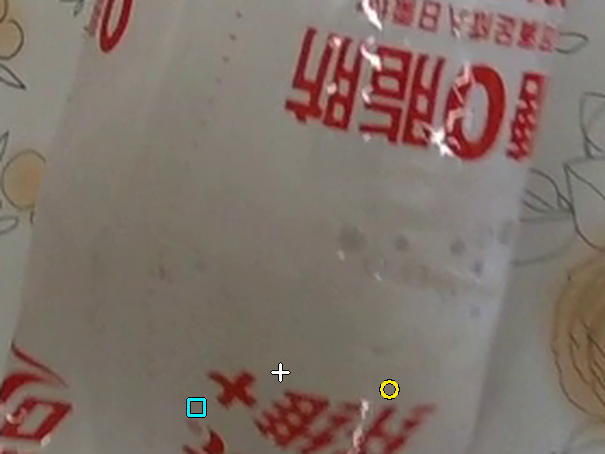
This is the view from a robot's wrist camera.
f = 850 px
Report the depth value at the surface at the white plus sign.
12.2 centimeters
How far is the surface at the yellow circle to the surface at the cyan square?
3.0 centimeters
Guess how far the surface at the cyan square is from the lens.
13.1 centimeters
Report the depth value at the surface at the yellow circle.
12.1 centimeters
